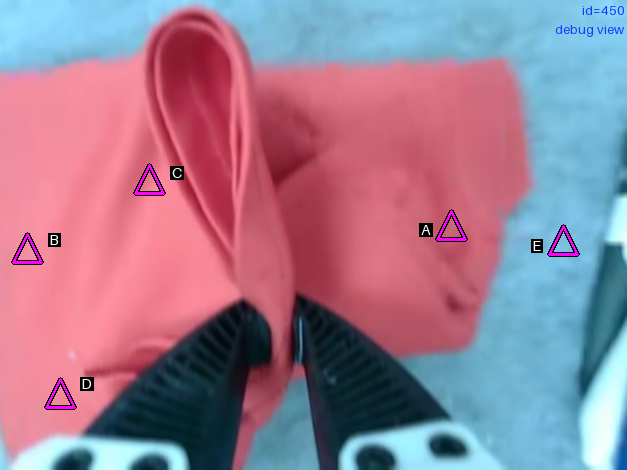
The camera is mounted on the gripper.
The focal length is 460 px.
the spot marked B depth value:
16.6 centimeters
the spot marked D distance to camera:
17.4 centimeters
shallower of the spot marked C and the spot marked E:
the spot marked C
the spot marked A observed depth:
18.1 centimeters
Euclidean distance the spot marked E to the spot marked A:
6.4 centimeters
